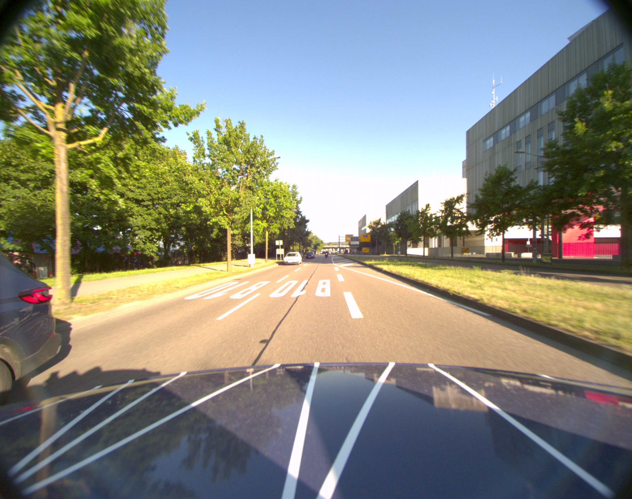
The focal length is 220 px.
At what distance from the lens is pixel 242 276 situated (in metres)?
14.3

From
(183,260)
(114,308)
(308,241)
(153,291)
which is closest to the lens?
(114,308)

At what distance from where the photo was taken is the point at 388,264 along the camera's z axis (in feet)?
61.4

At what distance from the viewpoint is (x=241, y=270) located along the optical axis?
721 inches

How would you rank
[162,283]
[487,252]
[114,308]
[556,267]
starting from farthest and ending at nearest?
[487,252] → [556,267] → [162,283] → [114,308]

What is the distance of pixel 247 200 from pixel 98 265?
1616cm

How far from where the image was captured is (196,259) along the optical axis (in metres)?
33.0

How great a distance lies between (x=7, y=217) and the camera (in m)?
12.5

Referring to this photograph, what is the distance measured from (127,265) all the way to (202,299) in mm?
20576

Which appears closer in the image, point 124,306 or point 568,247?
point 124,306

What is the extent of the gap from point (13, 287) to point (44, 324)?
19.4 inches

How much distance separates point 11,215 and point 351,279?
19288 mm

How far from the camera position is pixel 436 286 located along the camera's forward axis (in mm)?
8045

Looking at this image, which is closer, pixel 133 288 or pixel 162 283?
pixel 133 288

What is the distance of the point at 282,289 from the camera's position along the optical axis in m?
9.49

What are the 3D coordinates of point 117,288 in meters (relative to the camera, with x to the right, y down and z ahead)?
(-8.89, 1.61, 9.86)

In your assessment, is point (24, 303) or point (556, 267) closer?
point (24, 303)

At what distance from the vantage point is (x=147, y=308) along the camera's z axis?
22.3ft

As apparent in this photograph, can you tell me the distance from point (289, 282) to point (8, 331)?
967 cm

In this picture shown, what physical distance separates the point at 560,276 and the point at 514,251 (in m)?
22.1

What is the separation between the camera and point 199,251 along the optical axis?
99.5ft

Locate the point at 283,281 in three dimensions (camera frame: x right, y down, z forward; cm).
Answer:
(-187, 161, 1229)

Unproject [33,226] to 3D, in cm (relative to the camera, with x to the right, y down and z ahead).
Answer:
(-1658, -146, 1299)
